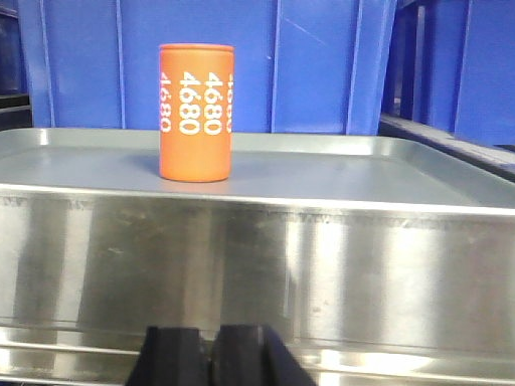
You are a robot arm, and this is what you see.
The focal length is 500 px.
Operator: The length of the orange capacitor near (196, 112) is what? Round it.
Robot: 8 centimeters
Operator: Would you say the blue bin near (310, 70) or the shelf near (214, 256) is farther from the camera?
Robot: The blue bin
Operator: Looking at the orange capacitor near (196, 112), how wide is it? Round it.
Robot: 4 centimeters
